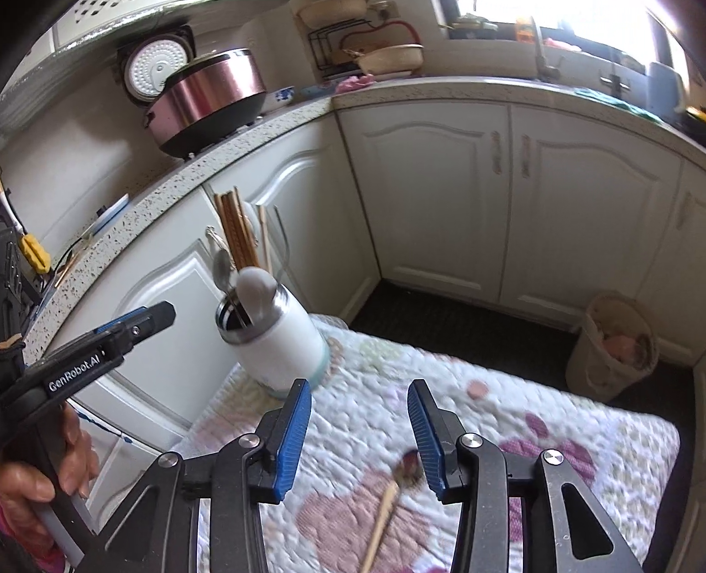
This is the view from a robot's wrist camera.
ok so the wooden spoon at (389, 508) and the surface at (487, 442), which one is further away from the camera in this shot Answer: The wooden spoon at (389, 508).
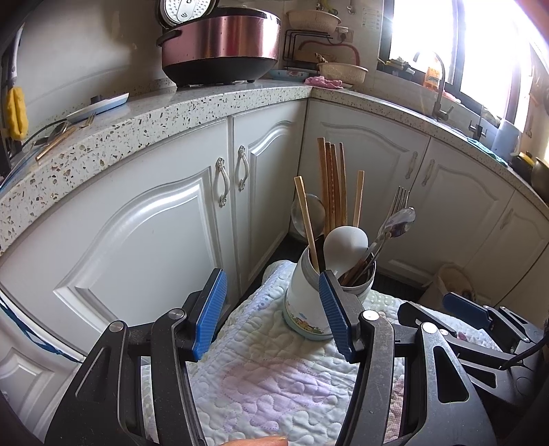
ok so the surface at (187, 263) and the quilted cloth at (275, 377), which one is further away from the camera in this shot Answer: The surface at (187, 263).
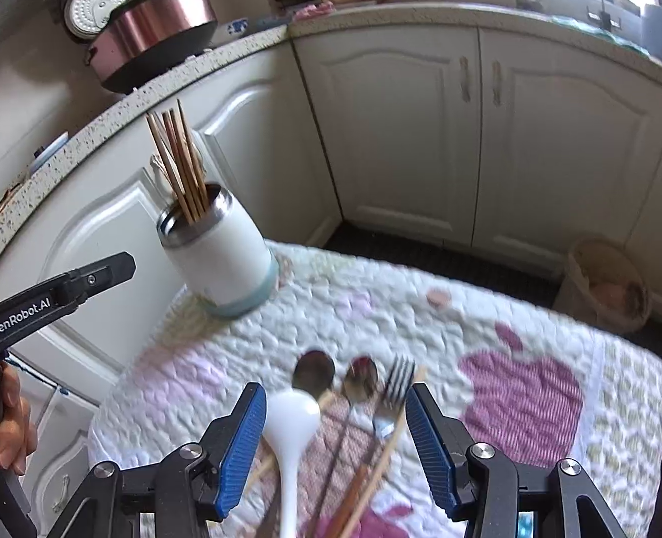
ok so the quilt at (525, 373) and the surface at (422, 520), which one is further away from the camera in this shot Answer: The quilt at (525, 373).
